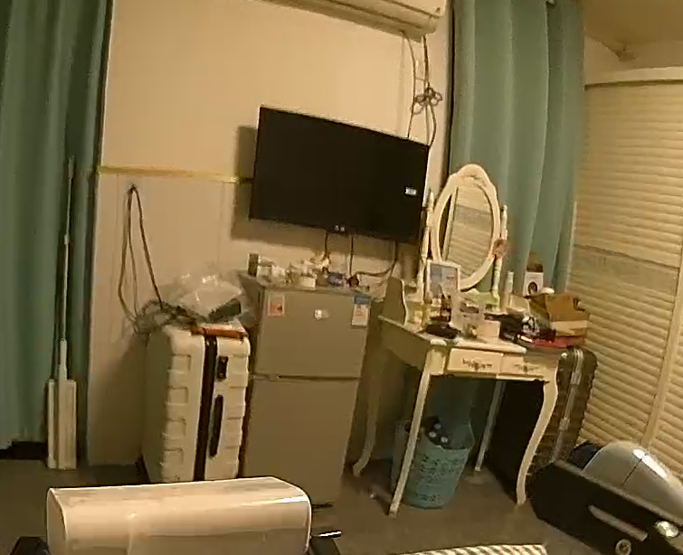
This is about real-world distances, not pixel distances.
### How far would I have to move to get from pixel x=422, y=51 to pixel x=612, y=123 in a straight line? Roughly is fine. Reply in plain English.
Somewhere around 1.0 metres.

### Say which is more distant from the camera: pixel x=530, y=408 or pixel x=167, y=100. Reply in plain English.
It's pixel x=530, y=408.

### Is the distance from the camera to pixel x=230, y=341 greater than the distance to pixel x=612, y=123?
no

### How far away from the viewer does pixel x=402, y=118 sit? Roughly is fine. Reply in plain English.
2.3 metres or so.

